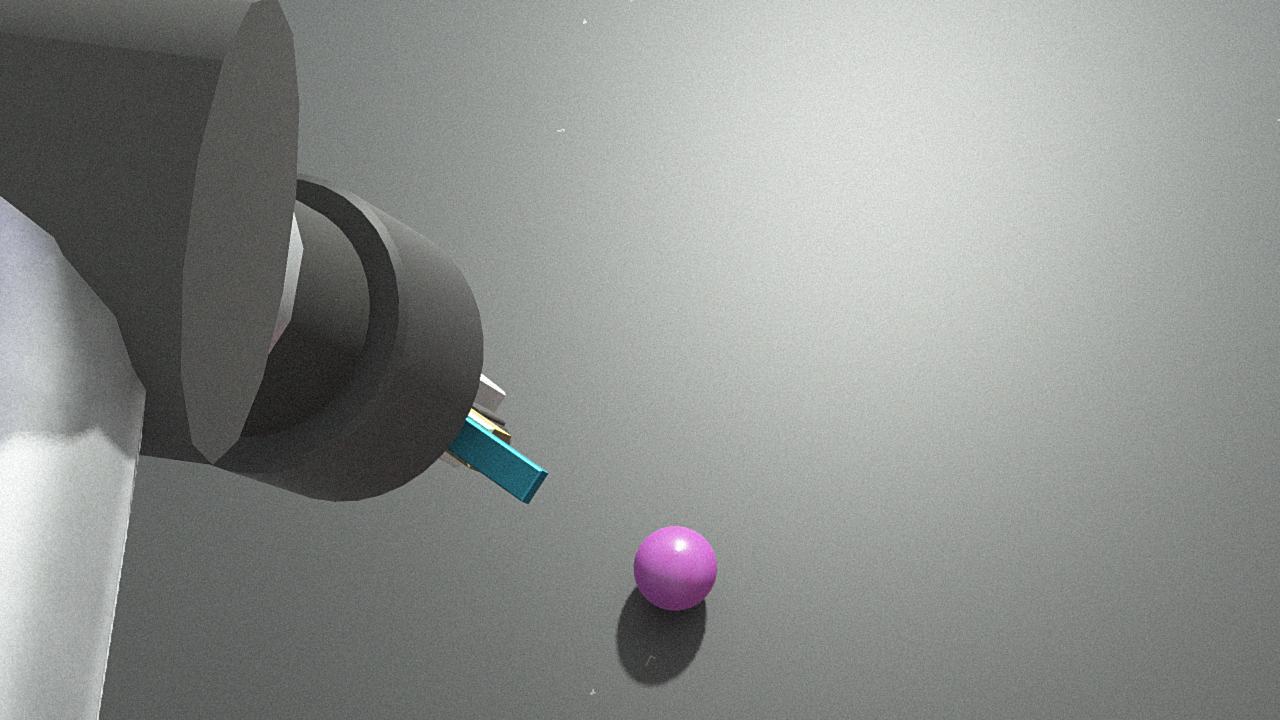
**Question:** If I'm looking through this camera, how far away is the ball located at (675, 568)? No need to be exact.
**Answer:** 87 centimeters.

**Question:** If I'm looking through this camera, how far away is the surface at (955, 318)? No need to be exact.
**Answer:** 95 centimeters.

**Question:** If I'm looking through this camera, how far away is the surface at (156, 174)? No need to be exact.
**Answer:** 50 centimeters.

**Question:** If I'm looking through this camera, how far away is the surface at (403, 394)? No need to be exact.
**Answer:** 67 centimeters.

**Question:** If I'm looking through this camera, how far away is the surface at (1226, 136)? No need to be exact.
**Answer:** 98 centimeters.

**Question:** If I'm looking through this camera, how far away is the surface at (564, 565)? No need to be exact.
**Answer:** 90 centimeters.

